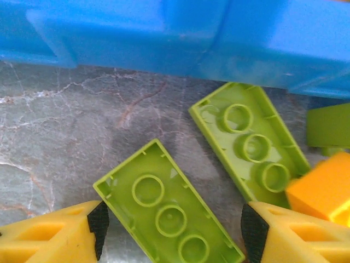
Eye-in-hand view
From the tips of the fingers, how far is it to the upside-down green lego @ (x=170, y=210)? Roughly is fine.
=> About 4 millimeters from the upside-down green lego @ (x=170, y=210).
